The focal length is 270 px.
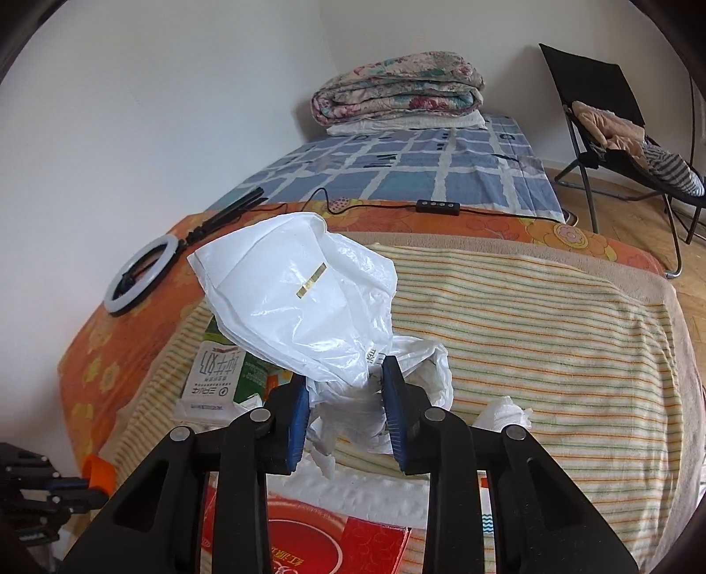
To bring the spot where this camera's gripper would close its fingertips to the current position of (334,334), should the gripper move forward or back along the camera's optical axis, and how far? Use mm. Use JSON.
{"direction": "back", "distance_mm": 28}

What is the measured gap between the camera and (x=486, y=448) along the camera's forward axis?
62mm

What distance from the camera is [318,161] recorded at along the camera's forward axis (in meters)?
0.786

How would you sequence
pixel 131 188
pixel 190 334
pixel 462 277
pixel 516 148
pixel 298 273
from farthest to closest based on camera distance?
pixel 516 148 → pixel 131 188 → pixel 190 334 → pixel 462 277 → pixel 298 273

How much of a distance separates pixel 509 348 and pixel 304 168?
0.772m

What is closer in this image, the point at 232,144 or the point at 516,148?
the point at 516,148

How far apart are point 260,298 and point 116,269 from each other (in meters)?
0.775

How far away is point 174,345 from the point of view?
11.40 inches

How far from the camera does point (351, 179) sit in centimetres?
61.3

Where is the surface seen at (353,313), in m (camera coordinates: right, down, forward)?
(0.003, 0.008, 0.110)

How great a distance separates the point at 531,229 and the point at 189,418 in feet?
1.518

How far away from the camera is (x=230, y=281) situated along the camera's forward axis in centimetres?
8.5

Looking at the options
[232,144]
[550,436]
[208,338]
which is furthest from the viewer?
[232,144]

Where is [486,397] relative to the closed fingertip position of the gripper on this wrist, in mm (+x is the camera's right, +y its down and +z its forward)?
(102, 40, 42)

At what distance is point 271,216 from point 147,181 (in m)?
0.473

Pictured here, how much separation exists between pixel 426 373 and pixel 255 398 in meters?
0.129

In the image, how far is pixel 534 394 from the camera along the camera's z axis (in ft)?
0.522

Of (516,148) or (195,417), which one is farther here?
(516,148)

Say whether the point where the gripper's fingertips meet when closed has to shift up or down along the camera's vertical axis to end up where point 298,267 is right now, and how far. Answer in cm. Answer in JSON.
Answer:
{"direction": "up", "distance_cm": 4.6}

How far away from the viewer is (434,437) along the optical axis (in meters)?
0.067

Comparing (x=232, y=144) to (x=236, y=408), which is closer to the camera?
(x=236, y=408)

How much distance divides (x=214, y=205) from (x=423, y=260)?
2.565 feet

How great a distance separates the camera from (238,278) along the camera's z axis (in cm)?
8.6

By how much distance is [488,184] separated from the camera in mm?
459

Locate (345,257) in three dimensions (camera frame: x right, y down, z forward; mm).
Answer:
(-1, -16, 117)

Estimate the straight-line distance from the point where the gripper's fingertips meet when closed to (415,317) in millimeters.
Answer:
124

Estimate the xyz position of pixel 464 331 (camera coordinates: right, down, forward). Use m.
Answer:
(0.099, 0.032, 0.214)
